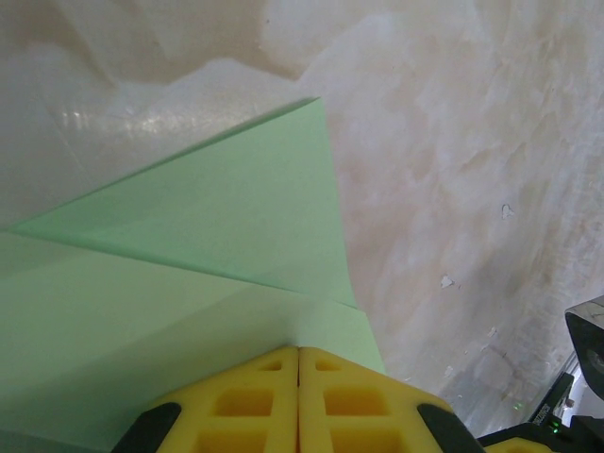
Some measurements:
depth of the sheet at (190,245)
[cm] Roughly is fine.
~7 centimeters
Is the spot at (181,271) set back farther from the camera than the spot at (326,305)?
nope
Where along the depth axis is the spot at (73,436), counting from the camera in cm? Roughly is fine.
~6 centimeters
What distance separates the spot at (177,65) from the camera in cm? Roughly is fine.
~6 centimeters
Say whether the spot at (291,277) is located less than 10 centimeters from the camera that shot this.
yep
Give me the depth of the spot at (417,142). [cm] Roughly is fine.
~11 centimeters
I'd like the distance from the camera to the spot at (445,218). [cm] Roughly is fine.
~13 centimeters
